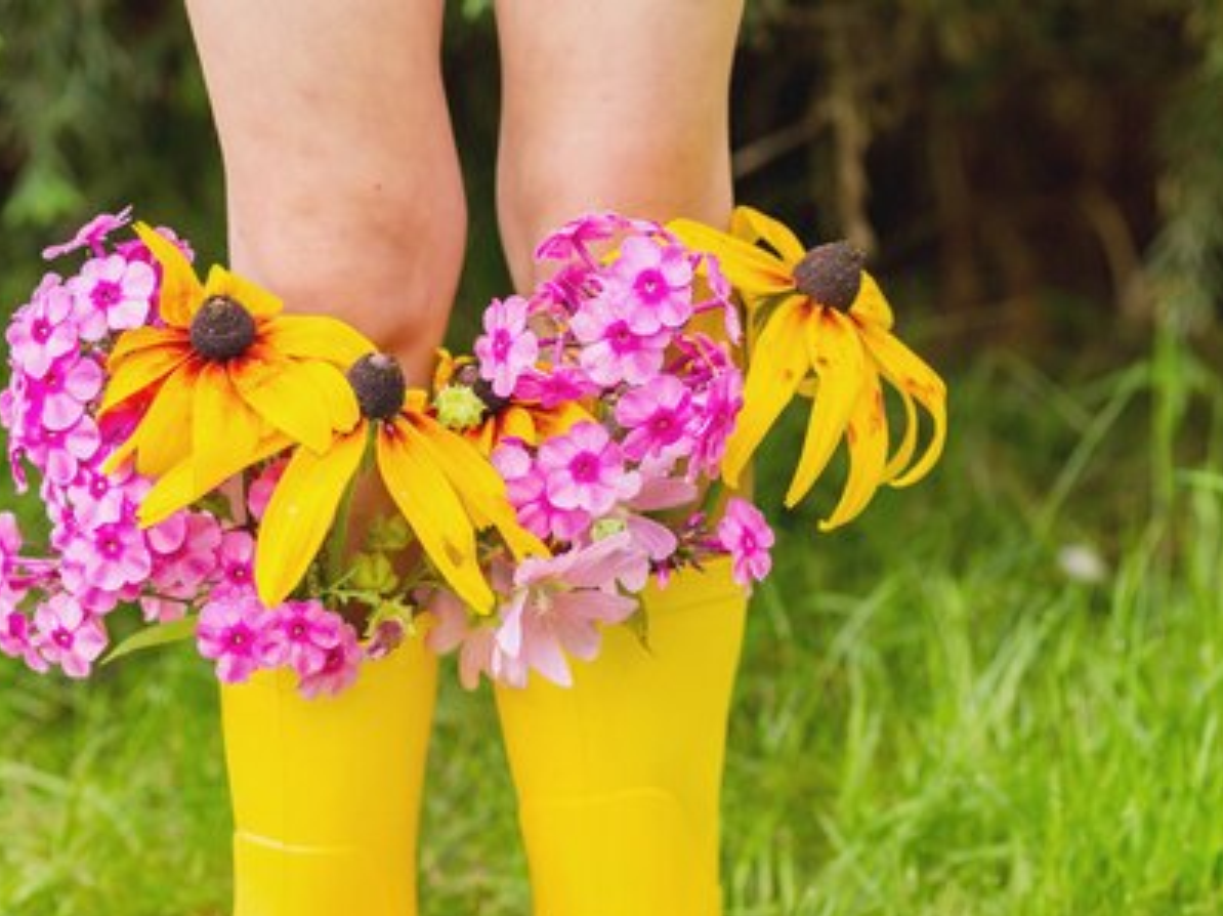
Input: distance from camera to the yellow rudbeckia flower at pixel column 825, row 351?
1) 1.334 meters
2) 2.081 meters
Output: 1) 1.334 meters
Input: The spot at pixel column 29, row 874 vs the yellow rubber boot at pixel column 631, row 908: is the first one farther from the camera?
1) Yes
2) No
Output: 1) Yes
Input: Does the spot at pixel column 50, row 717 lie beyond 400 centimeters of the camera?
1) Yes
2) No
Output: 2) No
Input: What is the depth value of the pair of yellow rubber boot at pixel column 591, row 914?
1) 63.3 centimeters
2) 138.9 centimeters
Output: 2) 138.9 centimeters
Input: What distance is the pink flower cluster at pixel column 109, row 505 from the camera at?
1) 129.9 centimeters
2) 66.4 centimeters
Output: 1) 129.9 centimeters
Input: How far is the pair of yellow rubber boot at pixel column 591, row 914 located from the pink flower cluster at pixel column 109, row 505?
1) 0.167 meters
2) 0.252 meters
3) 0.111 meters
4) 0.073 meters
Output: 2) 0.252 meters
